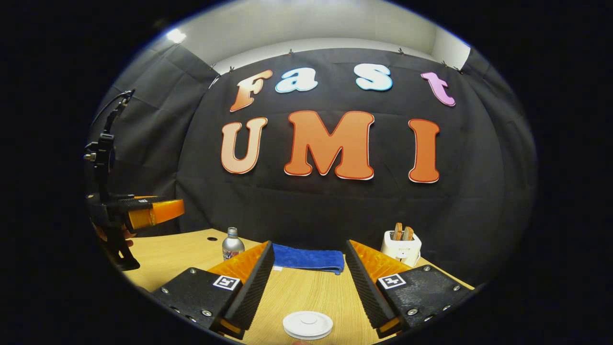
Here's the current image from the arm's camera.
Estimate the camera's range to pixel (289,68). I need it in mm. 692mm.
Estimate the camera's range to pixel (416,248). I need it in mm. 306mm.
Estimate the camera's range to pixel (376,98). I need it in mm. 544mm.
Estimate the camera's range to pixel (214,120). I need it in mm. 781mm.
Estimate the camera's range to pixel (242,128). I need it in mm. 718mm.
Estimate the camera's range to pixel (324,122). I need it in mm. 602mm.
